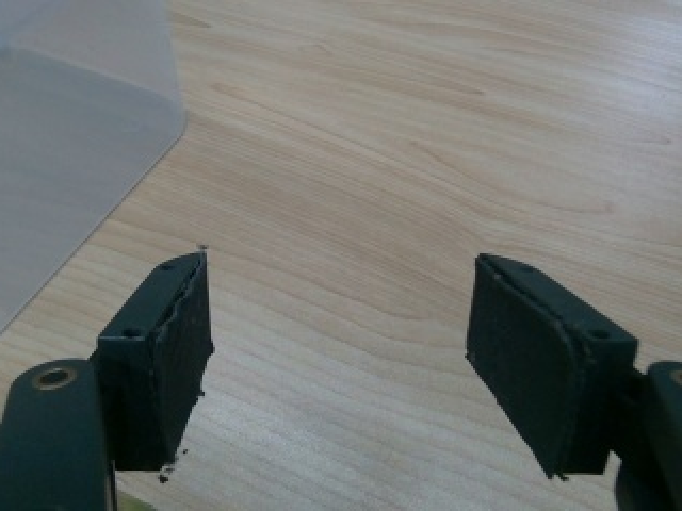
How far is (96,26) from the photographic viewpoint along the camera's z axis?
157mm

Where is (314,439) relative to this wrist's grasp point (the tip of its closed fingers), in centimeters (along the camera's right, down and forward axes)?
(-0.8, 5.5, 4.2)

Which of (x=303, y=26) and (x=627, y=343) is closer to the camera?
(x=627, y=343)

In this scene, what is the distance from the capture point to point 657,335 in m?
0.190

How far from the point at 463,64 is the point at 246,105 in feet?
0.441

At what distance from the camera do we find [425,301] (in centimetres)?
19.0

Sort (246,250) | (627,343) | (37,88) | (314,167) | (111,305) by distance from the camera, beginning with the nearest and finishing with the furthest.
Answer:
1. (627,343)
2. (37,88)
3. (111,305)
4. (246,250)
5. (314,167)

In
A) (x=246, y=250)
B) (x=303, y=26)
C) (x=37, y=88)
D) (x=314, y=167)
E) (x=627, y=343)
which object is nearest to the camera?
(x=627, y=343)

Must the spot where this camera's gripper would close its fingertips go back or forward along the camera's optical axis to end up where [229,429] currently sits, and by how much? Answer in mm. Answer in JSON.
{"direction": "forward", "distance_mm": 41}

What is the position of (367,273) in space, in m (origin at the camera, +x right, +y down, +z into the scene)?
(0.011, 0.008, 0.195)

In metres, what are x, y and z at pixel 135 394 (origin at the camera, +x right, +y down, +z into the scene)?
(-0.031, 0.021, 0.066)

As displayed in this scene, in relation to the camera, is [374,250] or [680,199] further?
[680,199]

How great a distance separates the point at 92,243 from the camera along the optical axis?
0.628ft

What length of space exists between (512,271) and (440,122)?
0.180 meters

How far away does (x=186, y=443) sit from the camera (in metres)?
0.150

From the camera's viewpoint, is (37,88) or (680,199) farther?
(680,199)

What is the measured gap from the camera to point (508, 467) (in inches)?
6.17

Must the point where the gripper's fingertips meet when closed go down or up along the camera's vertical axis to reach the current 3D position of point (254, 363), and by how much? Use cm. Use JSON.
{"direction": "down", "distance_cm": 3.3}

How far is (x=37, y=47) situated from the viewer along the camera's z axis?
13.7 cm

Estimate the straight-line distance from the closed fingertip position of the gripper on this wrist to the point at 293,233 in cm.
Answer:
9.4

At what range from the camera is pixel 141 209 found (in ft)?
0.669

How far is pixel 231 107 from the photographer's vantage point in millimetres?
249

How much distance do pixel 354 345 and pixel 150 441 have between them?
0.370ft

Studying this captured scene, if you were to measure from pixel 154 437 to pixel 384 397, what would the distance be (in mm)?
109

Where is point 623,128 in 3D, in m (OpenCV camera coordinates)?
(0.151, -0.068, 0.262)

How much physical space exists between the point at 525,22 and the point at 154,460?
347 millimetres
